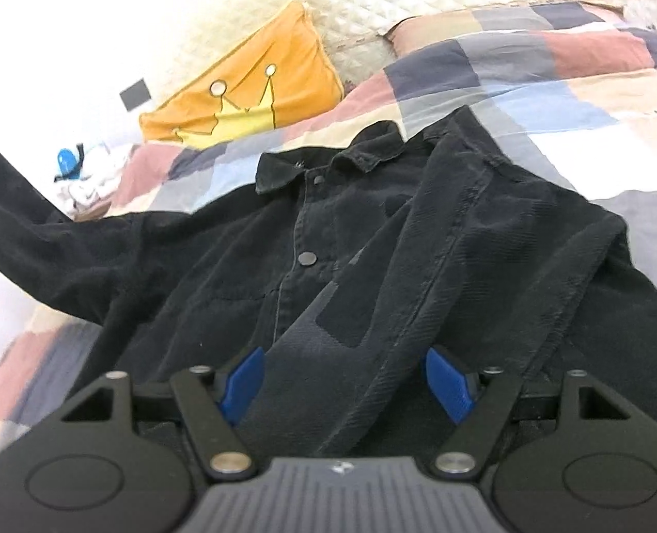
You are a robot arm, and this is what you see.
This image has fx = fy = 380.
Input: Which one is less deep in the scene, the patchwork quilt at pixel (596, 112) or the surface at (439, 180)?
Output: The surface at (439, 180)
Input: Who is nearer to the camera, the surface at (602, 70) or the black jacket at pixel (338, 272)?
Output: The black jacket at pixel (338, 272)
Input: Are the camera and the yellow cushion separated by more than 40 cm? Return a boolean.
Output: True
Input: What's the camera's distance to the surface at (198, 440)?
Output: 6.3 cm
